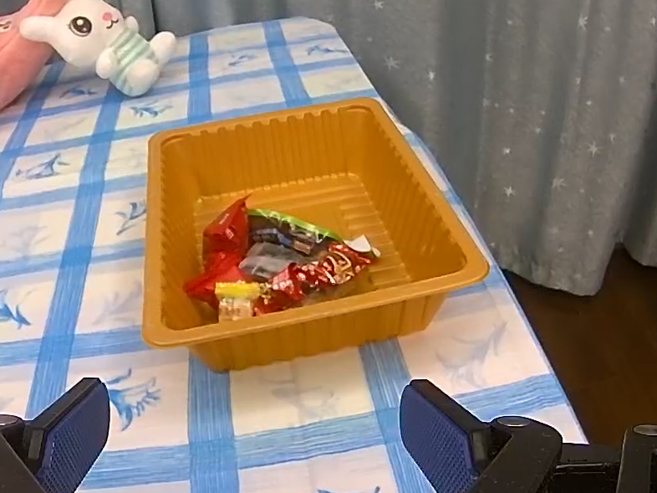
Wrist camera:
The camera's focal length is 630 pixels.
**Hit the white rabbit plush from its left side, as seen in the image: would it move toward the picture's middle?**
yes

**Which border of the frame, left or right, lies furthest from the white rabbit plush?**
right

